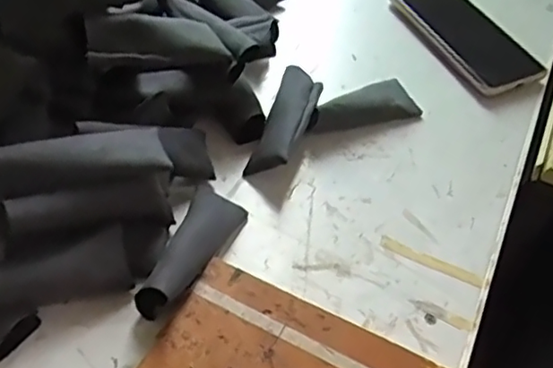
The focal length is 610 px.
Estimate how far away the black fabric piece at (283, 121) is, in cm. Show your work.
Endpoints: (298, 66), (253, 174)
Physical span: about 9.3 cm
Span in pixels = sqrt((298 - 253)^2 + (174 - 66)^2) = 117 px
Depth = focal length * physical span / span in pixels = 610 * 9.3 / 117 = 48.5 cm
